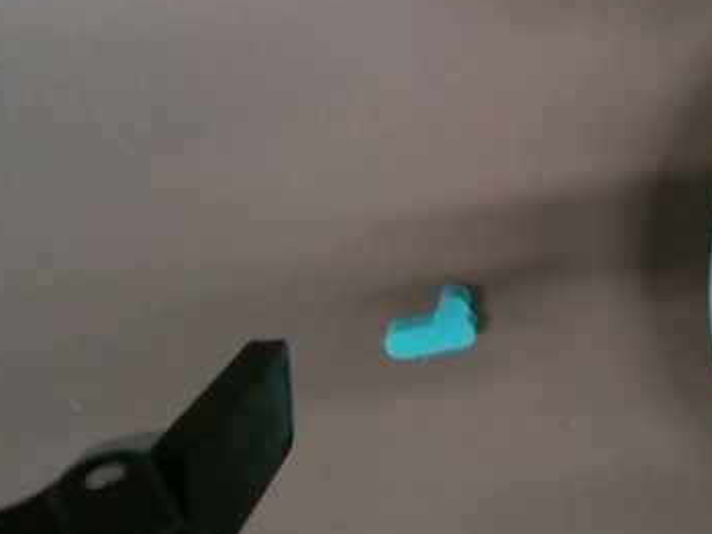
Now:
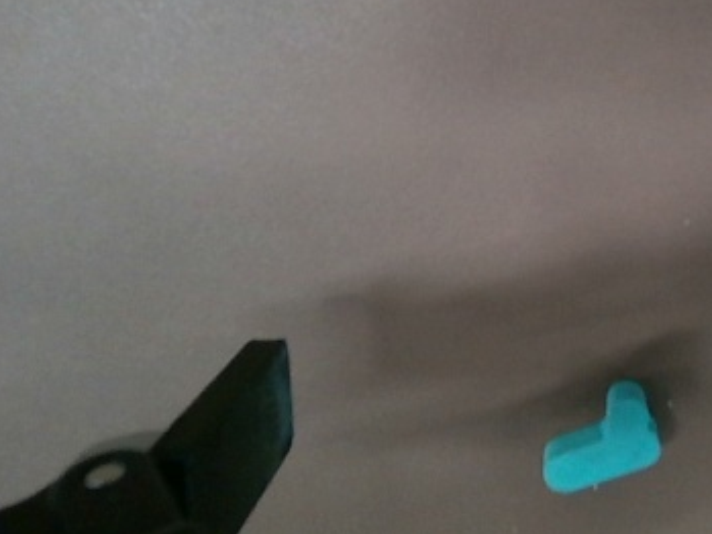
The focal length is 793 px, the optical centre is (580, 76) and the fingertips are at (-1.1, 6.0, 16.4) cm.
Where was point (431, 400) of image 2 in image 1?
[306, 279]
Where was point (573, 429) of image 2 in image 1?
[412, 314]
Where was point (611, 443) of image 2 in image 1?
[438, 327]
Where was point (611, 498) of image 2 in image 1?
[433, 367]
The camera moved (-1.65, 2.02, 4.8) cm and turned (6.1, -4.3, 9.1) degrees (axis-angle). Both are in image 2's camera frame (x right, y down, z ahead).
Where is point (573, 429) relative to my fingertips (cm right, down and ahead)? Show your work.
Same point in image 1: (412, 314)
Lens distortion: small
Corrected for the turn = (412, 314) rotated by (-6.1, 4.3, -9.1) degrees = (515, 426)
Parallax in x = 515 - 573 = -58 px
Pixels from centre = 515 - 580 = -65 px
Depth = (focal length * move right - pixels from centre * move ahead) / parallax = (793 * (-1.65) - (-65) * 4.8) / (-58) = (-1308.45 - (-312)) / (-58) = -996.45 / (-58) = 17.2 cm
Right of the camera = (x - centre x) * depth / focal length = (573 - 580) * 17.2 / 793 = -0.2 cm
Down from the camera = (y - centre y) * depth / focal length = (429 - 76) * 17.2 / 793 = 7.7 cm
Offset = (right, down, depth) - fingertips = (-0.2, 7.7, 17.2) - (-1.1, 6.0, 16.4) = (0.9, 1.7, 0.8) cm
If I closed now, would that point be between the fingertips? no
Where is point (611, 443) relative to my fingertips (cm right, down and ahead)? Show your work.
Same point in image 1: (438, 327)
Lens distortion: small
Corrected for the turn = (438, 327) rotated by (-6.1, 4.3, -9.1) degrees = (543, 436)
Parallax in x = 543 - 611 = -68 px
Pixels from centre = 543 - 580 = -37 px
Depth = (focal length * move right - pixels from centre * move ahead) / parallax = (793 * (-1.65) - (-37) * 4.8) / (-68) = (-1308.45 - (-177.6)) / (-68) = -1130.85 / (-68) = 16.6 cm
Right of the camera = (x - centre x) * depth / focal length = (611 - 580) * 16.6 / 793 = 0.6 cm
Down from the camera = (y - centre y) * depth / focal length = (443 - 76) * 16.6 / 793 = 7.7 cm
Offset = (right, down, depth) - fingertips = (0.6, 7.7, 16.6) - (-1.1, 6.0, 16.4) = (1.7, 1.7, 0.2) cm
If I closed now, would that point be between the fingertips? no
